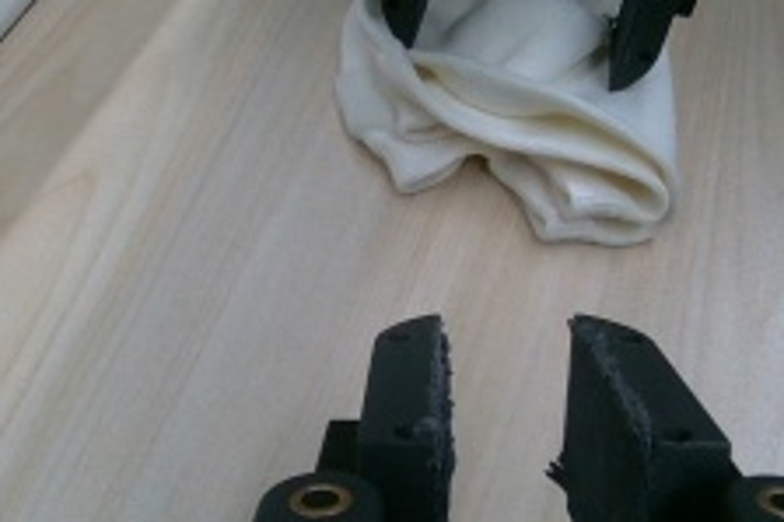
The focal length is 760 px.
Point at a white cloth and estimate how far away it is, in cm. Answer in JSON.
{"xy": [495, 92], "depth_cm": 17.8}
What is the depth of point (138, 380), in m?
0.169
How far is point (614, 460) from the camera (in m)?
0.086
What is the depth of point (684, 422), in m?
0.079
